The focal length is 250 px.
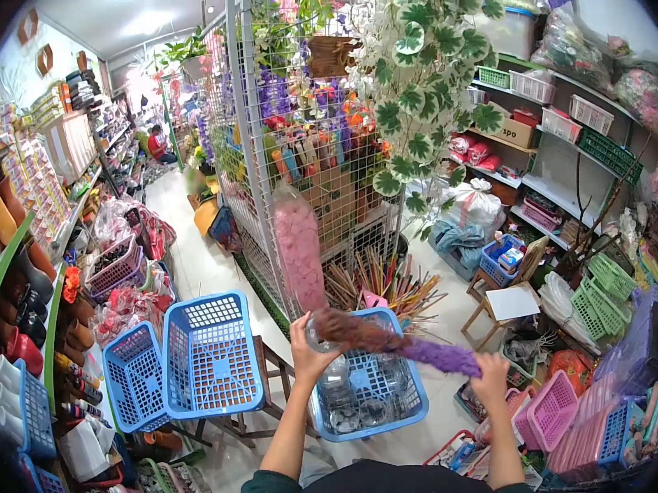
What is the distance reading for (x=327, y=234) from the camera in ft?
3.721

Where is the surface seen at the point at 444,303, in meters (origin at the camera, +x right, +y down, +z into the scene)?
(0.875, 0.441, 1.745)

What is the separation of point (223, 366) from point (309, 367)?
44.9 centimetres

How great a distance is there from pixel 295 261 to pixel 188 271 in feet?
5.462

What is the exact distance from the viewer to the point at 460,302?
1.729m

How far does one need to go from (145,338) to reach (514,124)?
2.789 metres

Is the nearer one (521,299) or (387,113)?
(387,113)

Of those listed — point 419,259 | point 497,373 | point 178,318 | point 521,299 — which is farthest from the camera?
point 419,259

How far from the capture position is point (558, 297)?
3.320 ft

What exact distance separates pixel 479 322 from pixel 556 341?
0.661 m

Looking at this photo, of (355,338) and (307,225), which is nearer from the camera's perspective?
(355,338)

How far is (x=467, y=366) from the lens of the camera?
39.0 centimetres

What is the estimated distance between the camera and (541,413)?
0.722m

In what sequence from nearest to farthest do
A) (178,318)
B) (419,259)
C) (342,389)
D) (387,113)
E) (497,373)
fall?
1. (497,373)
2. (387,113)
3. (342,389)
4. (178,318)
5. (419,259)

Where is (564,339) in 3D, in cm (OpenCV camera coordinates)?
(147.2, 59.2, 96.9)

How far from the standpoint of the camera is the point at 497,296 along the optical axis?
1.237m

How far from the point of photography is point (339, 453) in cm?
104.1

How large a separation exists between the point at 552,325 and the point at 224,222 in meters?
2.423

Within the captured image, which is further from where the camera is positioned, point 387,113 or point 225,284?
point 225,284

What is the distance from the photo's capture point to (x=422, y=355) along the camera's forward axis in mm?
426

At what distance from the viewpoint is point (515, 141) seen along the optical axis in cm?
150.7

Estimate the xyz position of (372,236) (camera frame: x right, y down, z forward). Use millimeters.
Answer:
(235, -56, 1357)

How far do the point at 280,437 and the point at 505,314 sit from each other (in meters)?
1.387
